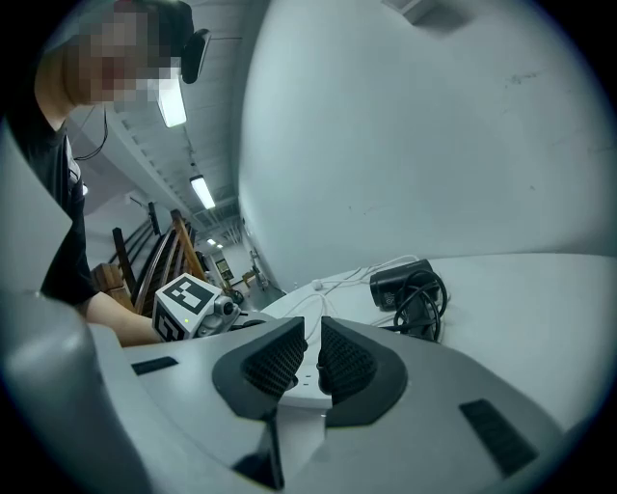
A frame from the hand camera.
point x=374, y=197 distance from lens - 42 centimetres.
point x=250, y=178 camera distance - 149 centimetres.
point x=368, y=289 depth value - 36 centimetres.
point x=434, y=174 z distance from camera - 25 centimetres.
